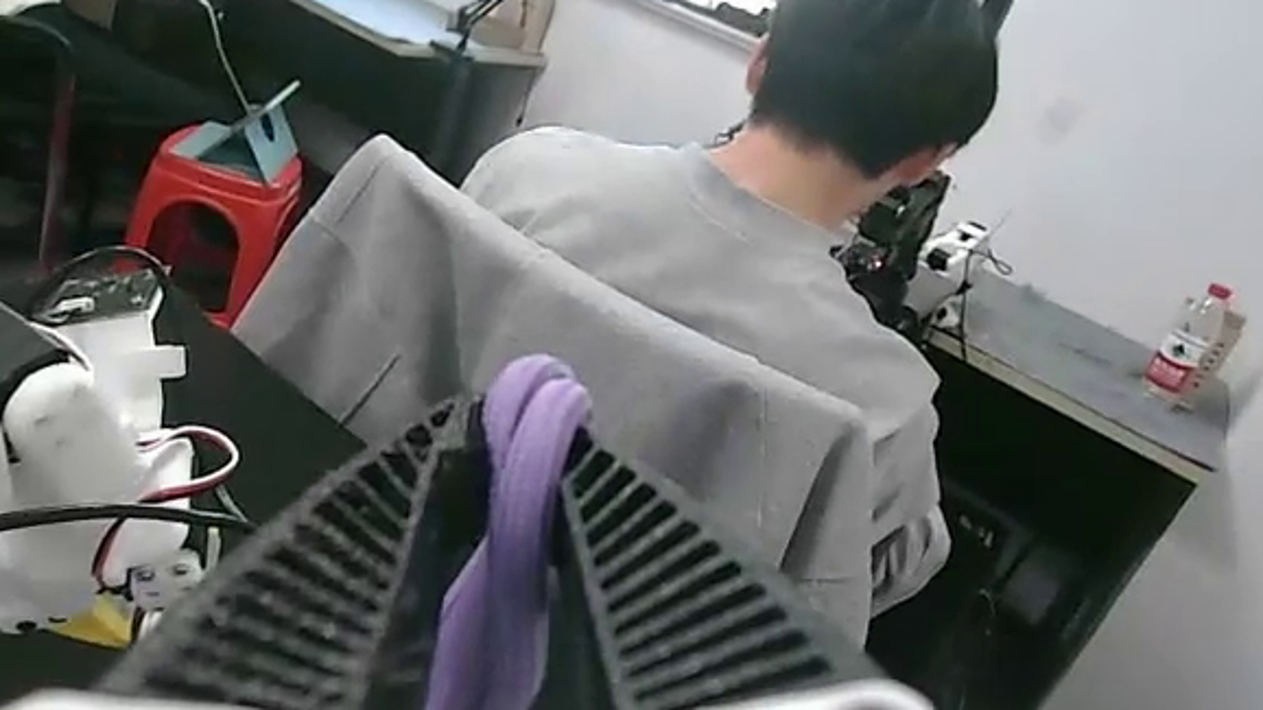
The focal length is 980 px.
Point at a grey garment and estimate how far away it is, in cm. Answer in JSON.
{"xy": [396, 302], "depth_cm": 80.3}
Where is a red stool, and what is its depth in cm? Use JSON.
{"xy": [182, 184], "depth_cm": 184.7}
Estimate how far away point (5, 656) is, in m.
0.501
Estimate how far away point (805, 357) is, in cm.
75.9
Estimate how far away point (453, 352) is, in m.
0.801
